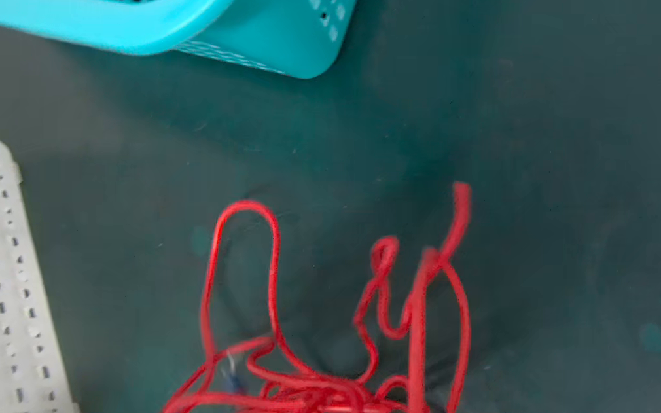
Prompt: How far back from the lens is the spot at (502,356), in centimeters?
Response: The depth is 17.0 cm.

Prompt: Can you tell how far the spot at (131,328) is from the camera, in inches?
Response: The depth is 10.2 in.

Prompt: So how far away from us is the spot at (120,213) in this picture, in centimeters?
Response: Around 28.0 cm.

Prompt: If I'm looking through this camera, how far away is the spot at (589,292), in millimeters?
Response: Looks like 158 mm.

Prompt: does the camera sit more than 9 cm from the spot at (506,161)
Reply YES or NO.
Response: YES

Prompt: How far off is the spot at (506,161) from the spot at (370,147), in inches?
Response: About 2.6 in apart.

